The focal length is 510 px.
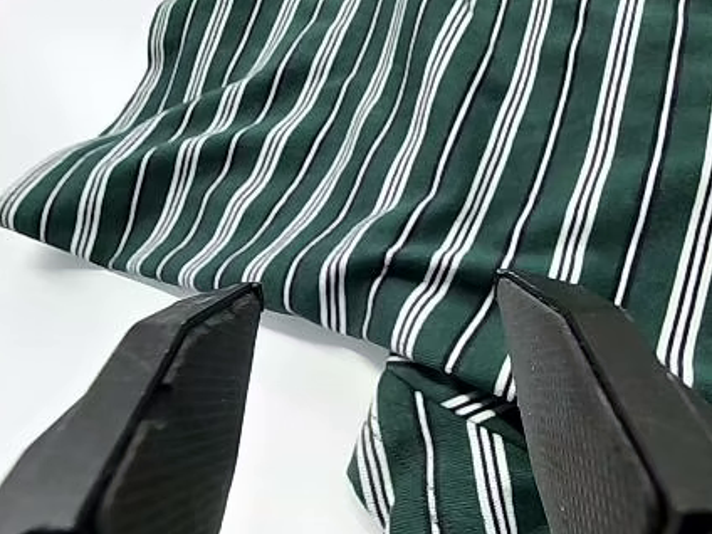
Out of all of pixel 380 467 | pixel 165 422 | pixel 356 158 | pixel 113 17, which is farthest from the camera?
pixel 113 17

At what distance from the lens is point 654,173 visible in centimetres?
18.5

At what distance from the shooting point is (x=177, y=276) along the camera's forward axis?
0.23 metres

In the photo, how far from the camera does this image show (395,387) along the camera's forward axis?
178 millimetres

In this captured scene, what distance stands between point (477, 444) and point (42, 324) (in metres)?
0.21

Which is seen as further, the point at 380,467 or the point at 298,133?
the point at 298,133

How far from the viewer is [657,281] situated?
17.1cm

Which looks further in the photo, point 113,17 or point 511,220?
point 113,17

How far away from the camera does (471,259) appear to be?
0.19 metres

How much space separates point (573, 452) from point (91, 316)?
0.23 meters

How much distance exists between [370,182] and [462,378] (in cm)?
9.7

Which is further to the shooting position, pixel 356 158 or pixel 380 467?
pixel 356 158

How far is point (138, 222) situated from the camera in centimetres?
25.5

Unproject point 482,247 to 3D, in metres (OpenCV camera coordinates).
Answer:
(0.048, -0.007, 0.193)

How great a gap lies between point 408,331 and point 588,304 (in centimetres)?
11.0

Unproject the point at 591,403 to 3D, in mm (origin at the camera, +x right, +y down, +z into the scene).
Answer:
(29, 17, 64)

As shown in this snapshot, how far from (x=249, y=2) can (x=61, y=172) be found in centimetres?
14.8

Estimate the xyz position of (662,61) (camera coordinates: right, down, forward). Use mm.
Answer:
(123, -83, 209)

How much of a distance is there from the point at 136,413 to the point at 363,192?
0.573ft

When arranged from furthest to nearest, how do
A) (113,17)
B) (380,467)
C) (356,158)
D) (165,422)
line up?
(113,17) > (356,158) > (380,467) > (165,422)

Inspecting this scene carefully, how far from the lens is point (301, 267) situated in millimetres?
208

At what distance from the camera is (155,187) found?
258mm

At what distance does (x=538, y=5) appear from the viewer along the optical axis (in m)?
0.24
